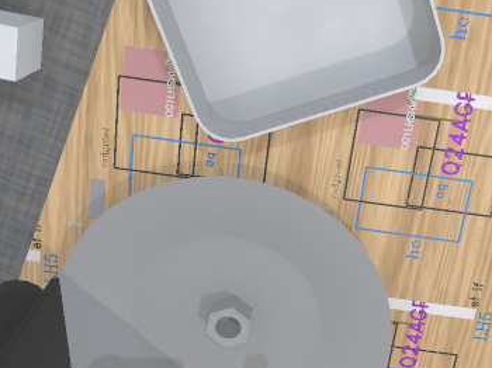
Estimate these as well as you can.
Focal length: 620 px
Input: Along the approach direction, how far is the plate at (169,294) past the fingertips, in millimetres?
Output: 331 mm
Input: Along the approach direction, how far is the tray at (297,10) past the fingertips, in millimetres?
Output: 331 mm
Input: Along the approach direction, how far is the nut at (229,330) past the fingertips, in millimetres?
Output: 321 mm
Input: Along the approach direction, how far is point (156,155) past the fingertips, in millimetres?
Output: 336 mm
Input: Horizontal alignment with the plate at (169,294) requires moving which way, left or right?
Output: Left
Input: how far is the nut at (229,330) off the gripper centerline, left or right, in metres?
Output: Left 0.062 m
